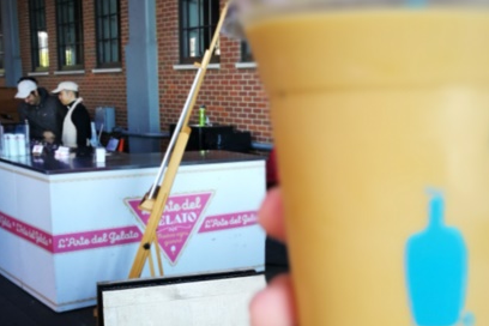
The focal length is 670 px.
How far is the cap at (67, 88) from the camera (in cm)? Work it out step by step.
Edge pixels: (52, 90), (78, 88)
Real size ≈ 25.8 cm
Size in the image = √((78 - 52)² + (90 - 88)²) = 26 px
Depth = focal length · real size / size in the image = 670 · 25.8 / 26 = 664.8 cm
